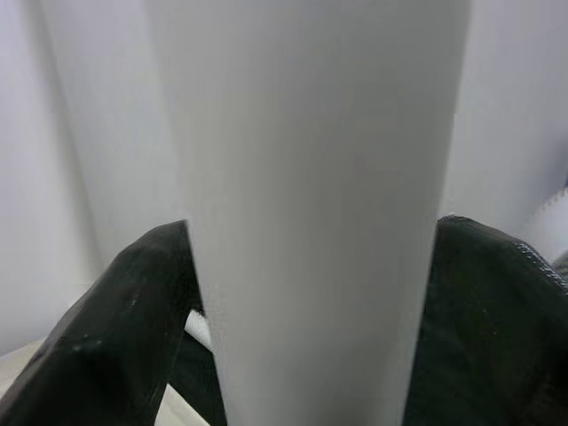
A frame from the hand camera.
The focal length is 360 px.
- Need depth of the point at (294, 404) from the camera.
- ~6.4 cm
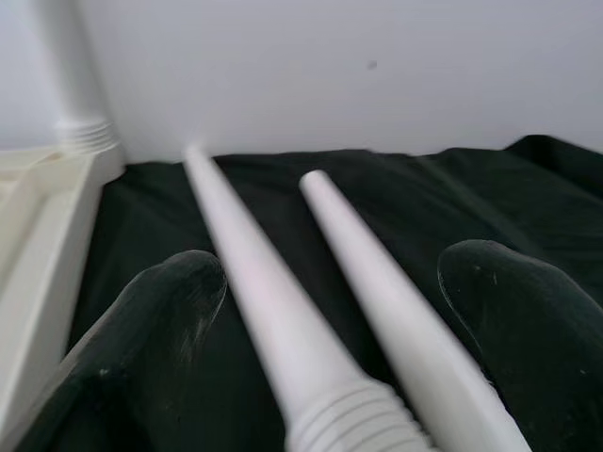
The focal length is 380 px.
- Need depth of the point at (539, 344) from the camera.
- ~6.9 cm
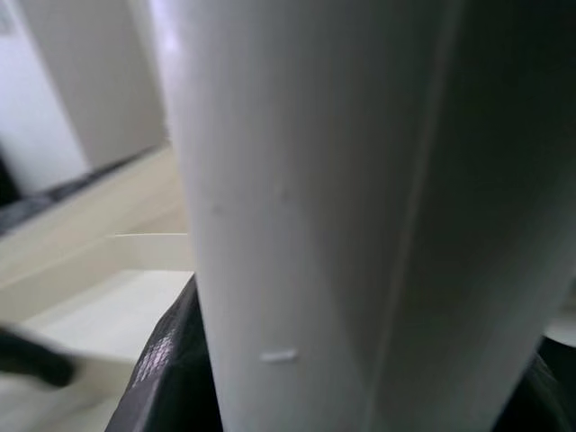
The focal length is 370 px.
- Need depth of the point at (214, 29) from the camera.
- ~4.3 cm
